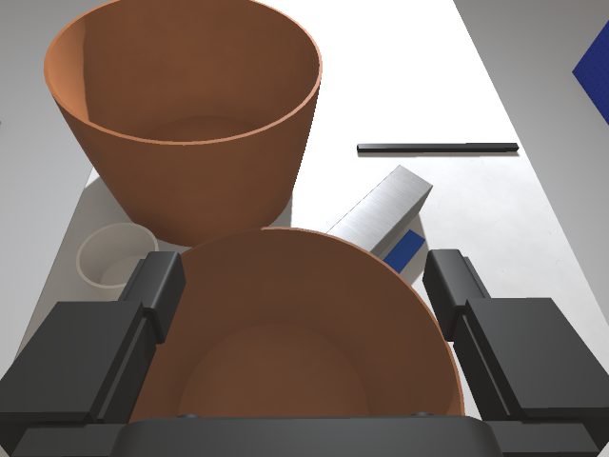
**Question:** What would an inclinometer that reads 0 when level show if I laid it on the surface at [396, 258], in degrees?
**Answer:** 0°

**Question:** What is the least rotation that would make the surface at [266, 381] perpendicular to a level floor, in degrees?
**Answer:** 90°

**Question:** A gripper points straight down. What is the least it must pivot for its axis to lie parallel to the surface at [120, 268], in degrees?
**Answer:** 90°

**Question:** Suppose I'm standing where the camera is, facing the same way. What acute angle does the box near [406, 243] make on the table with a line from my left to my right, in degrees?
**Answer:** 50°

